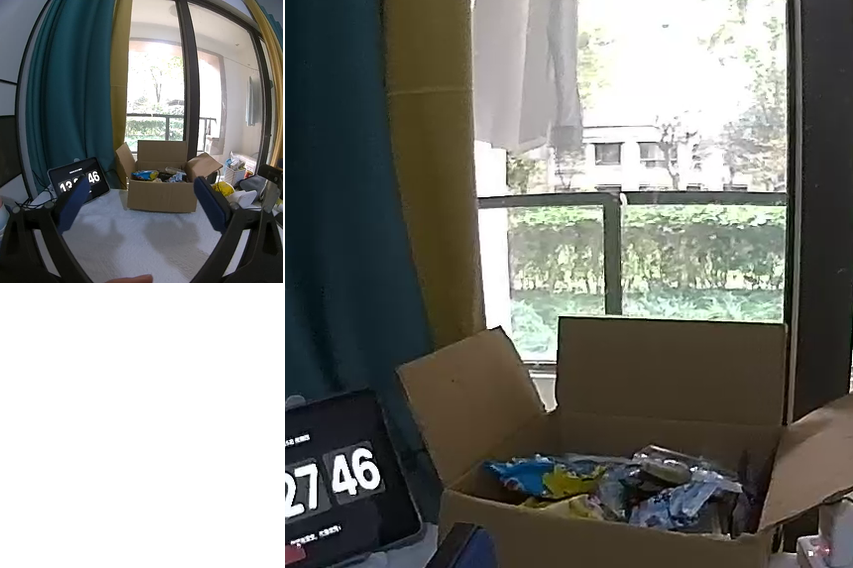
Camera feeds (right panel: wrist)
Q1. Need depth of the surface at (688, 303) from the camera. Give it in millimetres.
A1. 2084 millimetres

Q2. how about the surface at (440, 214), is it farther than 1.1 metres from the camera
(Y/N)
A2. N

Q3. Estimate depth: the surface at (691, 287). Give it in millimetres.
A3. 2079 millimetres

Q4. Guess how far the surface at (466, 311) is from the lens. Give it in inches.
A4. 25.5 inches

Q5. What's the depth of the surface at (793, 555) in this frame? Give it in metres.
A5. 0.568 metres

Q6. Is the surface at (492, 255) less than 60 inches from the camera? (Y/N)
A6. N

